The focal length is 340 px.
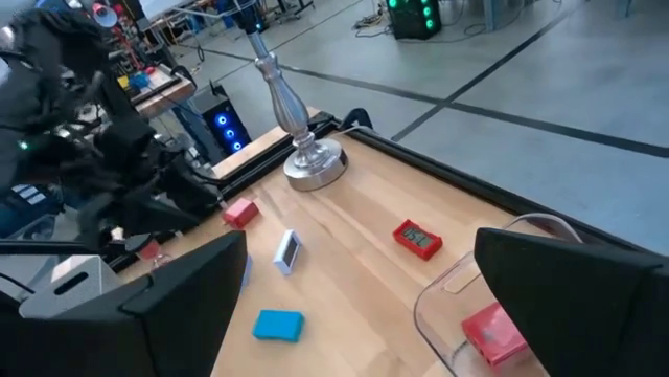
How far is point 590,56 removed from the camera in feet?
7.063

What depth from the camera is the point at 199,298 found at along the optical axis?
77 millimetres

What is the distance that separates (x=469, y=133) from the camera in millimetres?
2008

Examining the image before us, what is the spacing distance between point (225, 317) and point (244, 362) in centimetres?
39.7

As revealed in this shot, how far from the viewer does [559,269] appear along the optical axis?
74 mm

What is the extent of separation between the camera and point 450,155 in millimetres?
1919

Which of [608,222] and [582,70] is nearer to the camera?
[608,222]

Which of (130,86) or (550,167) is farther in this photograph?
(130,86)

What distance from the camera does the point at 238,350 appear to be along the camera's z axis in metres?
0.447

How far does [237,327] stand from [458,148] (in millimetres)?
1743

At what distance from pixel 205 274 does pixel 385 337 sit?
0.359 m

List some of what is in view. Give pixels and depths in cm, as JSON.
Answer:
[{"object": "red block", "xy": [240, 213], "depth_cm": 64.2}]

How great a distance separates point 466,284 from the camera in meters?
0.407

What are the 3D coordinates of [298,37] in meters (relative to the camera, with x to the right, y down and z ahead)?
(-0.525, -2.239, 5.083)

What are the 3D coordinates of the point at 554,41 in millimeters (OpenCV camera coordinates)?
(1614, -1058, 2456)

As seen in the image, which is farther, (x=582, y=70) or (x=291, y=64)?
(x=291, y=64)

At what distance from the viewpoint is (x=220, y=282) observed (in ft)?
0.287

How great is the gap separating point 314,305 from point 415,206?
0.213 m
